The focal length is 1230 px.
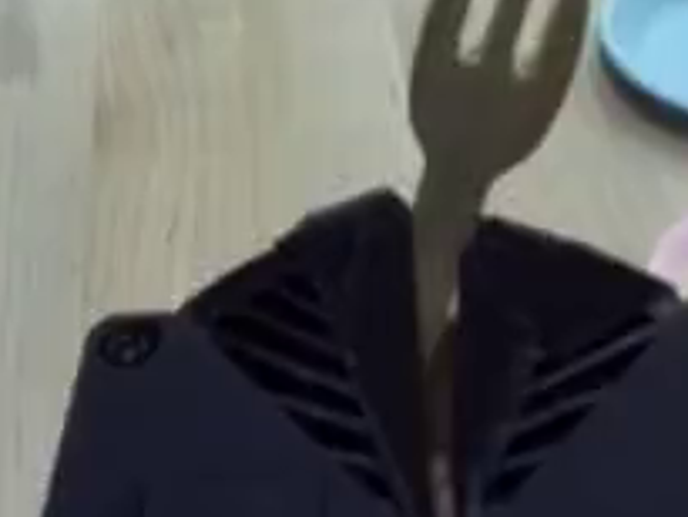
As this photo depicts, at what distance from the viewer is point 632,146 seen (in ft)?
1.120

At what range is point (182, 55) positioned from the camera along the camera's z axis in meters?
0.372

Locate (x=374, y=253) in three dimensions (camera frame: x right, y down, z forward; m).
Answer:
(0.004, -0.001, 0.166)

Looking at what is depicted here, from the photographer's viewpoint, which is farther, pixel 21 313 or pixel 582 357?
pixel 21 313

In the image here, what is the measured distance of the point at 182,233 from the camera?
325 mm

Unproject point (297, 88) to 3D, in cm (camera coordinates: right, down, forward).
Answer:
(-1.4, -5.0, 36.2)

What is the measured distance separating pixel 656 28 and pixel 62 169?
0.181 metres

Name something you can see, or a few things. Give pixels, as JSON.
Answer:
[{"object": "small pale wooden fork", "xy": [491, 65]}]

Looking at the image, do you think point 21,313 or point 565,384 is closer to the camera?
point 565,384

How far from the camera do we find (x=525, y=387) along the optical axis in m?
0.139

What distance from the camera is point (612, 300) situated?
15.1 cm

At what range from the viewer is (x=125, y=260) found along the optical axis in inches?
12.61

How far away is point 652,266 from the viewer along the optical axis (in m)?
0.298

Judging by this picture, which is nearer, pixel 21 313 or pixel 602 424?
pixel 602 424

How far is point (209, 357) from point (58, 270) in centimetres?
18.5

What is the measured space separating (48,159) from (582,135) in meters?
0.150

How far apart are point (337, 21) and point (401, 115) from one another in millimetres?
48

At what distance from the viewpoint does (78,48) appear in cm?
37.6
